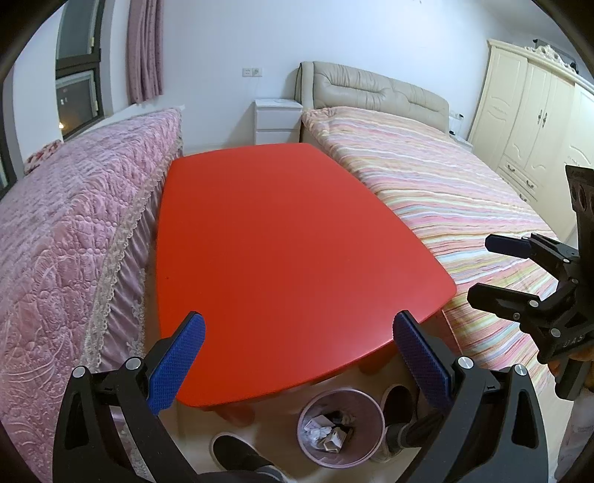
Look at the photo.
Prompt: Find which of the spot at (263, 106) and the bin at (340, 427) lies farther from the camera.
A) the bin at (340, 427) B) the spot at (263, 106)
Response: B) the spot at (263, 106)

Prompt: What distance separates the spot at (263, 106) from the bin at (340, 427)?
A) 1.852 m B) 3.031 m
Response: A) 1.852 m

Prompt: Say which is nearer to the lens: the spot at (306, 357) or the spot at (343, 255).
A) the spot at (306, 357) B) the spot at (343, 255)
Response: A) the spot at (306, 357)

Prompt: quick q: the spot at (124, 151) farther from cam than the spot at (319, 97)?
A) No B) Yes
Response: A) No

Prompt: depth from camera for the spot at (206, 407)
A) 0.214 m B) 0.066 m C) 0.119 m D) 0.385 m
Response: A) 0.214 m

Prompt: Depth of the spot at (241, 110) from the viewer?
A) 3.608 m B) 1.666 m
Response: B) 1.666 m

Prompt: How far does the spot at (306, 357) sit from the spot at (319, 97)?
A) 3.393 m B) 1.857 m
Response: B) 1.857 m

Prompt: Estimate the true distance between the spot at (206, 407) and the spot at (343, 255).
A) 3.306 m B) 1.533 m C) 0.711 m D) 0.329 m
Response: D) 0.329 m

